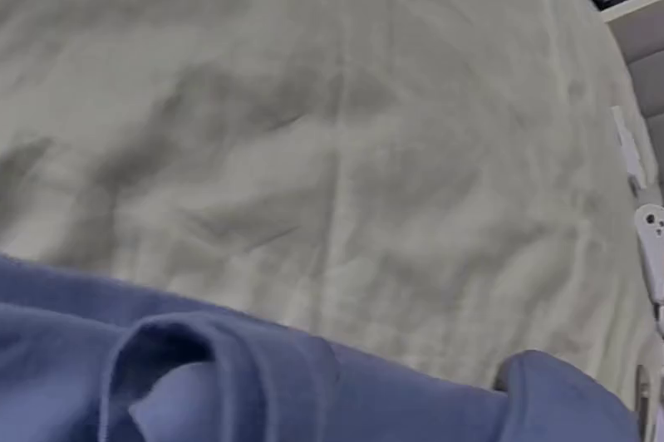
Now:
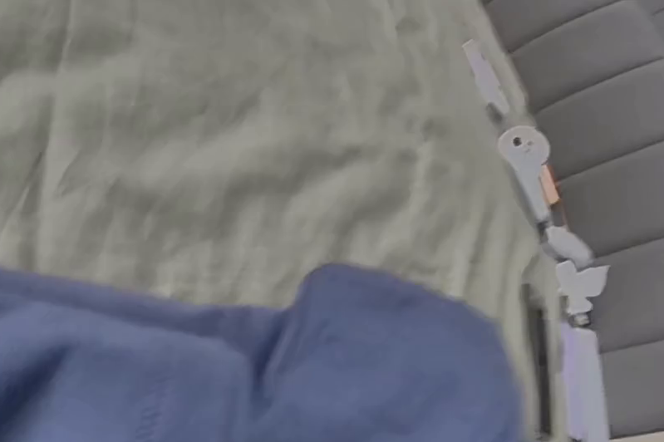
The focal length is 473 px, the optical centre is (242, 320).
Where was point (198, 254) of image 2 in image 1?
[435, 327]
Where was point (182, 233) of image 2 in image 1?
[427, 306]
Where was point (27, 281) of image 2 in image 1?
[319, 347]
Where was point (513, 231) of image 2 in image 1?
[637, 310]
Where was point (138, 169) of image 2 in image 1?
[401, 240]
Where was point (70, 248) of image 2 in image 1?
[350, 315]
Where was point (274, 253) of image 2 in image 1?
[482, 330]
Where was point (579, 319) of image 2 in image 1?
out of view
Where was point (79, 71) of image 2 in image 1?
[355, 126]
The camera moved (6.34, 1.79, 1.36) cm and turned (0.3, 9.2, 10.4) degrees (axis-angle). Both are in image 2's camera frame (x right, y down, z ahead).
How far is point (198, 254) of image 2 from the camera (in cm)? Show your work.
Same point in image 1: (435, 327)
Lens distortion: too large to triangulate
Depth ≈ 17.7 cm
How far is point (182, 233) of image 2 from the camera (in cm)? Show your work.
Same point in image 1: (427, 306)
Lens distortion: too large to triangulate
Depth ≈ 17.4 cm
